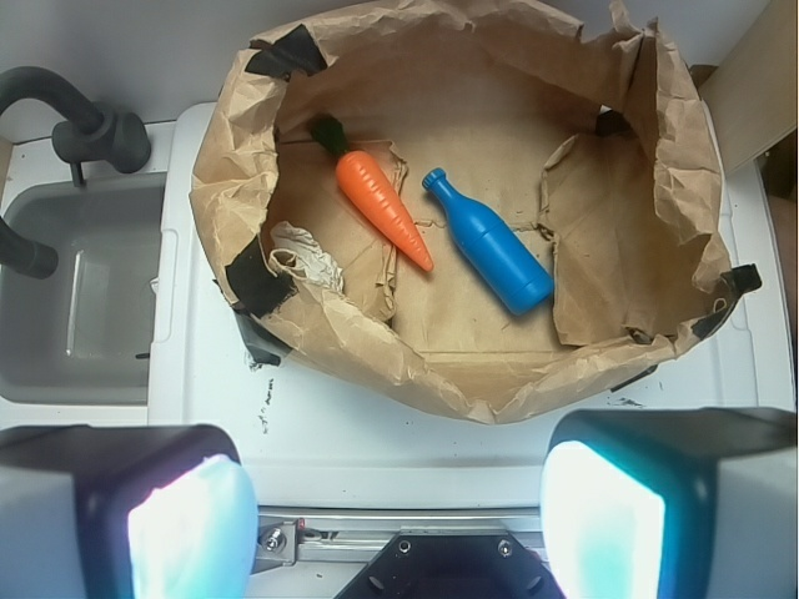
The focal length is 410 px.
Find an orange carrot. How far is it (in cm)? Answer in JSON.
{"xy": [365, 184], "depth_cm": 26.8}
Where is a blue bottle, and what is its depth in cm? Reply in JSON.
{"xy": [512, 271], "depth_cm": 25.2}
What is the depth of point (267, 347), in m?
0.239
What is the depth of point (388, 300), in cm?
25.9
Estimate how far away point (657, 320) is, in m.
0.239
